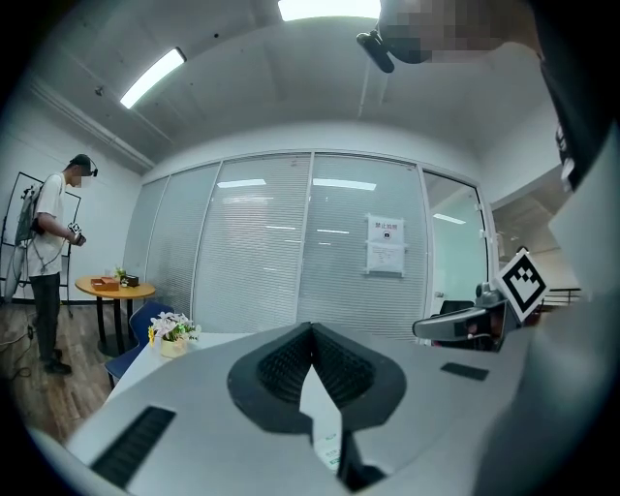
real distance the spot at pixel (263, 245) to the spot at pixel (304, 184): 0.69 meters.
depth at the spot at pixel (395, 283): 1.11 meters.
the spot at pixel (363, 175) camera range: 1.28 meters.
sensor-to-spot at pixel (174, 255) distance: 1.44 meters.
